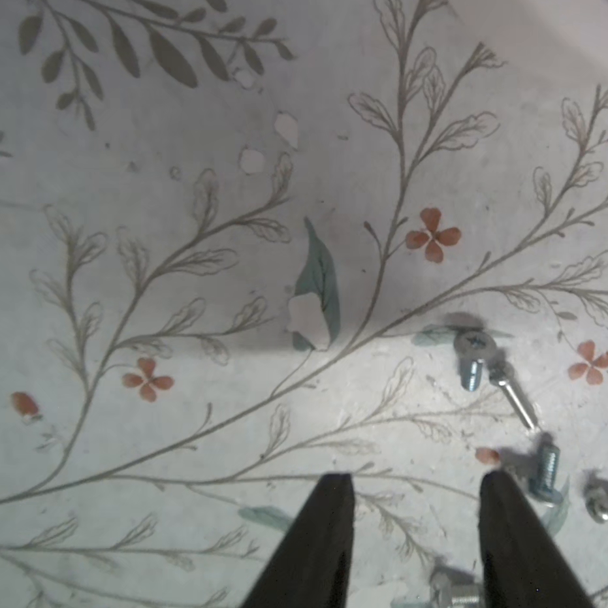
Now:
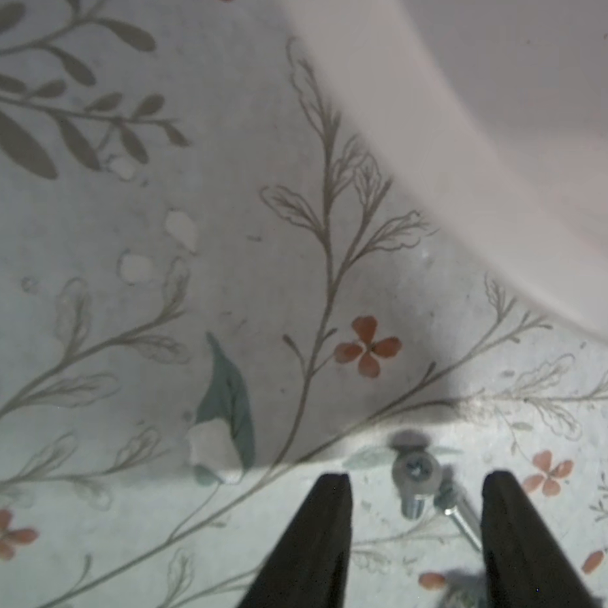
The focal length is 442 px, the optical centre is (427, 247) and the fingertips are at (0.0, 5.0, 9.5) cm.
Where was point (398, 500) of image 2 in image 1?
[458, 376]
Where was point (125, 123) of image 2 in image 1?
[247, 42]
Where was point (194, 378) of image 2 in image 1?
[294, 256]
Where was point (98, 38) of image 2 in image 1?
out of view
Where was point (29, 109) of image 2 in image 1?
[179, 32]
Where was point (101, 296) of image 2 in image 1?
[226, 184]
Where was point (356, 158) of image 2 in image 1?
[425, 69]
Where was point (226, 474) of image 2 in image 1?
[317, 342]
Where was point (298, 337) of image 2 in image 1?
[376, 224]
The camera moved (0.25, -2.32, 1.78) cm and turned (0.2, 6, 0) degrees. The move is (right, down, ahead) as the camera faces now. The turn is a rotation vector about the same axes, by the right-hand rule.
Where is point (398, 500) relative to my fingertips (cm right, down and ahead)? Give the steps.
In image 1: (458, 376)
Lens distortion: small
Without the rotation = (458, 376) rotated by (-0.2, -6, 0) degrees = (412, 377)
Parallax in y = 377 - 500 = -123 px
Pixels from centre = 377 - 247 = 130 px
Depth = (focal length · move down - pixels from centre · move ahead) / parallax = (442 · (-2.32) - 130 · 1.78) / (-123) = (-1025.44 - 231.4) / (-123) = -1256.84 / (-123) = 10.2 cm
Right of the camera ≈ -0.7 cm
Down from the camera ≈ 5.5 cm
Offset = (right, down, depth) - fingertips = (-0.7, 5.5, 10.2) - (0.0, 5.0, 9.5) = (-0.7, 0.5, 0.7) cm
If I closed now, would that point be between the fingertips? yes
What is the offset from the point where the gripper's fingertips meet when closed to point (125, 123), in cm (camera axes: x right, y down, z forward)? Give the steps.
In image 1: (247, 42)
Lens distortion: small, but non-square pixels can throw off triangulation
Estimated depth ≈ 8.0 cm
Right of the camera = (x - centre x) · depth / focal length = (125 - 427) · 8.0 / 442 = -5.5 cm
Down from the camera = (y - centre y) · depth / focal length = (123 - 247) · 8.0 / 442 = -2.2 cm
Offset = (right, down, depth) - fingertips = (-5.5, -2.2, 8.0) - (0.0, 5.0, 9.5) = (-5.5, -7.2, -1.5) cm
If I closed now, would that point be between the fingertips? no
